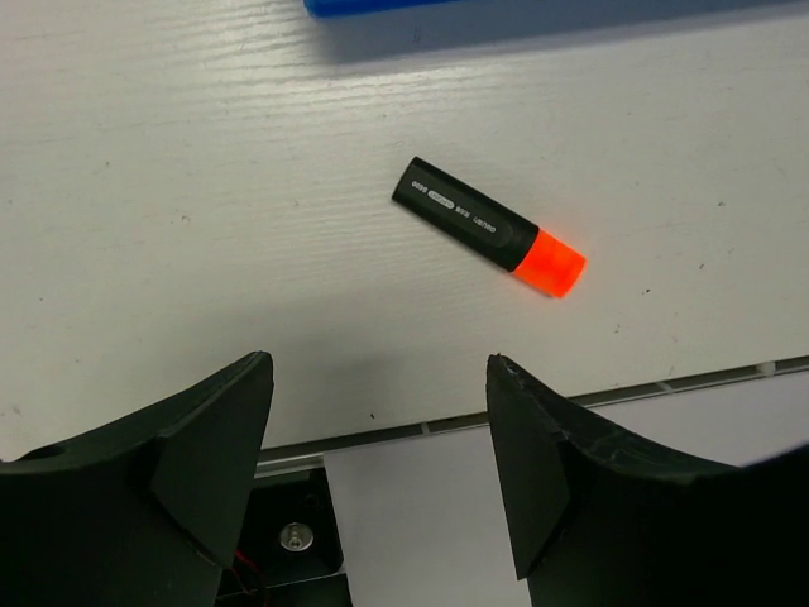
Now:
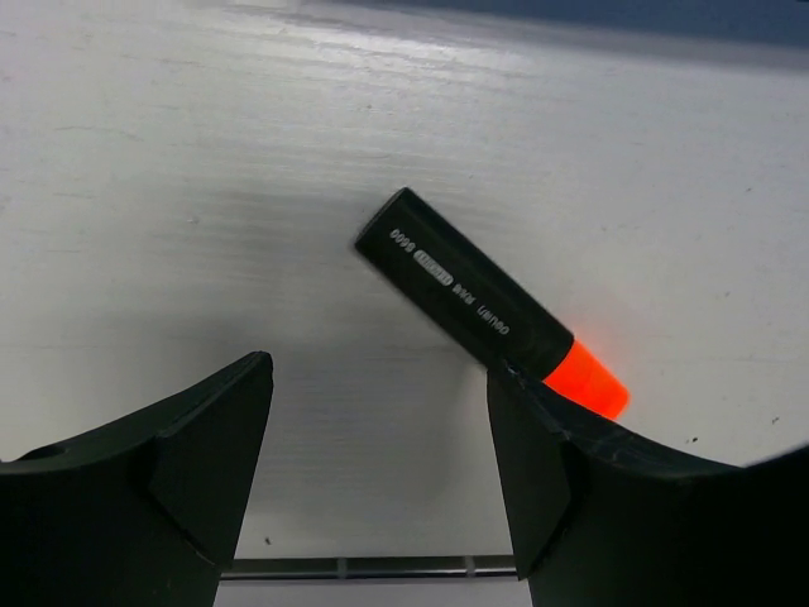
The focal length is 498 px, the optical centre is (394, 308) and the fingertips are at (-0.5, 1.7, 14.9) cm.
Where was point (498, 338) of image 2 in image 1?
[489, 235]
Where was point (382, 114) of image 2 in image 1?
[392, 118]
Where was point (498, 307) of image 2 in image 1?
[486, 216]
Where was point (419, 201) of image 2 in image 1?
[425, 163]
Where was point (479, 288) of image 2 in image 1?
[472, 207]
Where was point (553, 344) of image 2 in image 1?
[524, 234]
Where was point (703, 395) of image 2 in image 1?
[642, 256]
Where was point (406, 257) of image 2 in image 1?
[423, 196]
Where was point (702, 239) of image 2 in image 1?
[609, 151]
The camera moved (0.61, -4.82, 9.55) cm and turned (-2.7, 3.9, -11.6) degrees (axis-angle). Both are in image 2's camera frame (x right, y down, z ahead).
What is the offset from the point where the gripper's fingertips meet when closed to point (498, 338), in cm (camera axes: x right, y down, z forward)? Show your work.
Match in image 1: (489, 235)
Lens distortion: small
Corrected for the turn = (489, 235) rotated by (2.7, -3.9, 11.6) degrees = (470, 229)
Parallax in y = 229 - 338 = -109 px
Pixels from centre = 229 - 308 = -79 px
Depth = (focal length × move down - pixels from centre × move ahead) / parallax = (498 × (-4.82) - (-79) × 9.55) / (-109) = (-2400.36 - (-754.45)) / (-109) = -1645.91 / (-109) = 15.1 cm
Right of the camera = (x - centre x) × depth / focal length = (498 - 394) × 15.1 / 498 = 3.2 cm
Down from the camera = (y - centre y) × depth / focal length = (338 - 308) × 15.1 / 498 = 0.9 cm
From the fingertips = (right, down, depth) - fingertips = (3.2, 0.9, 15.1) - (-0.5, 1.7, 14.9) = (3.7, -0.8, 0.2) cm
Would closing now pinch that exact spot? maybe
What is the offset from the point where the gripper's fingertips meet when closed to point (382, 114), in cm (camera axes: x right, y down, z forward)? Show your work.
Match in image 1: (392, 118)
Lens distortion: small
Corrected for the turn = (392, 118) rotated by (2.7, -3.9, 11.6) degrees = (399, 91)
Parallax in y = 91 - 114 = -23 px
Pixels from centre = 91 - 308 = -217 px
Depth = (focal length × move down - pixels from centre × move ahead) / parallax = (498 × (-4.82) - (-217) × 9.55) / (-23) = (-2400.36 - (-2072.35)) / (-23) = -328.01 / (-23) = 14.3 cm
Right of the camera = (x - centre x) × depth / focal length = (382 - 394) × 14.3 / 498 = -0.3 cm
Down from the camera = (y - centre y) × depth / focal length = (114 - 308) × 14.3 / 498 = -5.6 cm
From the fingertips = (right, down, depth) - fingertips = (-0.3, -5.6, 14.3) - (-0.5, 1.7, 14.9) = (0.2, -7.3, -0.6) cm
Would closing now pinch that exact spot? no
